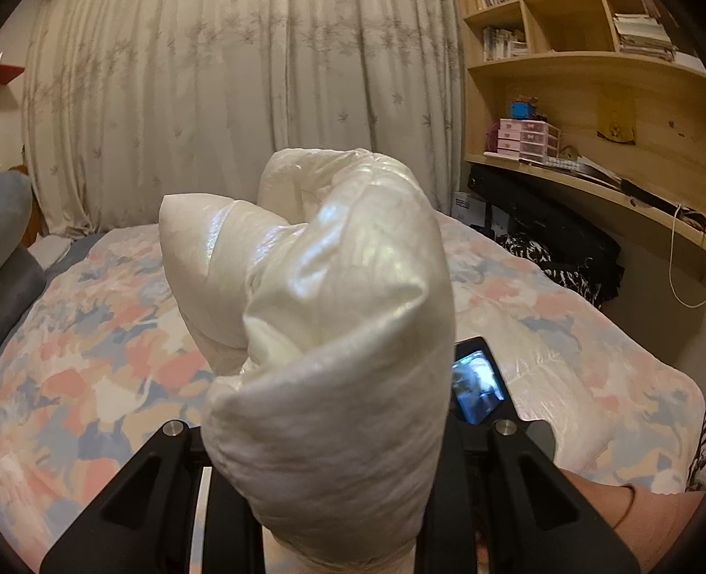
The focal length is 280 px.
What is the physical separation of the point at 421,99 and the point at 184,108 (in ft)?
4.417

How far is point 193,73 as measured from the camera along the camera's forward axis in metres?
1.023

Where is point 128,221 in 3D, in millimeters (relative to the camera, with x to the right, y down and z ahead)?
(-1381, -395, 1290)

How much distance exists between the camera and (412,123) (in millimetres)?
1384

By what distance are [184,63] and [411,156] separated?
1460 mm

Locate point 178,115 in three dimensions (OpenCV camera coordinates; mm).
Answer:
(-960, -946, 1115)

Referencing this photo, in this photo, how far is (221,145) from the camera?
1.261 m

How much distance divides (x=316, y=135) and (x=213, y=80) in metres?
0.694

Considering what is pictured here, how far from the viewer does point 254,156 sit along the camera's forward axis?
1.331 metres

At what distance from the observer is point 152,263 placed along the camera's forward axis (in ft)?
2.048

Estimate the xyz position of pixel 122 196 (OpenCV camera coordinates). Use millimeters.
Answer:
(-1399, -540, 1216)

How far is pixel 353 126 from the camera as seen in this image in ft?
4.497

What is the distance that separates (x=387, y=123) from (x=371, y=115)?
10.2 cm

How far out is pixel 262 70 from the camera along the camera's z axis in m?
1.123

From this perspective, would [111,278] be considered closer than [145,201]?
Yes

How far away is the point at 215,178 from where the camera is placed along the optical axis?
1335 mm

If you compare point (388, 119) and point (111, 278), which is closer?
point (111, 278)

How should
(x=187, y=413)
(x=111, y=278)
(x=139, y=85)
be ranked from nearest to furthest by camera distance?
(x=187, y=413)
(x=111, y=278)
(x=139, y=85)

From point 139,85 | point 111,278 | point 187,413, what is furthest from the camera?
point 139,85

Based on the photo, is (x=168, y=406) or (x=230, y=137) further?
(x=230, y=137)

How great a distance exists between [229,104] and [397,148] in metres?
0.976

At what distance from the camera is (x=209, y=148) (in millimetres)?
1253

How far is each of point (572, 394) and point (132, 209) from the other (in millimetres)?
2005
